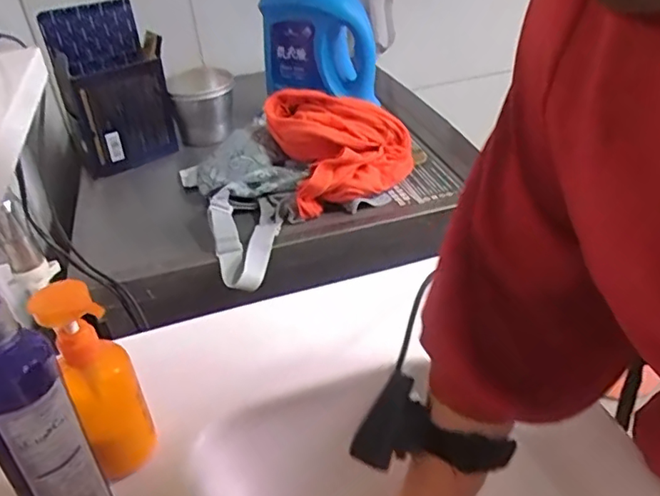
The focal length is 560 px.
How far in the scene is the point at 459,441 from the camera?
15.53 inches

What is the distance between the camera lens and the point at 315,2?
29.50 inches

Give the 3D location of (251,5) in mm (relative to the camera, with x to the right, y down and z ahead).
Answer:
(-163, -503, 1169)

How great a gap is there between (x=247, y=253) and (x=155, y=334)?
12.3cm

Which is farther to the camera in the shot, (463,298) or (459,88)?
(459,88)

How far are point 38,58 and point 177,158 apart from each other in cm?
48.1

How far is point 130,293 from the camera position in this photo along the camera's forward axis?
587 millimetres

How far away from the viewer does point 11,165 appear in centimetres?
31.4

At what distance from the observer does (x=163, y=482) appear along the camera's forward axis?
44.2 cm

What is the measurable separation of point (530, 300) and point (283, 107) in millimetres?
428

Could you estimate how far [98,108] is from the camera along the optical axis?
69.2 cm

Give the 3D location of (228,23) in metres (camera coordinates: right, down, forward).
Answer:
(-0.193, -0.428, 1.075)

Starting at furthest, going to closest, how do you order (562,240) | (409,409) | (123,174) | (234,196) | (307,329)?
(123,174) > (234,196) > (307,329) > (409,409) > (562,240)

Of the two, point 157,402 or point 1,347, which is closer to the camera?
point 1,347

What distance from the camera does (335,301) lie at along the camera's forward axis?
1.910 feet

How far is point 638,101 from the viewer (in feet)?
0.679

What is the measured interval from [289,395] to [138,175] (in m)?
0.414

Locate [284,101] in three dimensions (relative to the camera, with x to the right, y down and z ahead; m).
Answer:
(-0.054, -0.173, 0.670)

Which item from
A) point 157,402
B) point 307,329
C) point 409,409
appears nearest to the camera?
point 409,409

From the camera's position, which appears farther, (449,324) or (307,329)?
(307,329)

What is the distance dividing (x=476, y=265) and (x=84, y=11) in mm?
600

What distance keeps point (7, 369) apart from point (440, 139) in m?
1.029

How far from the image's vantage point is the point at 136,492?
0.431 metres
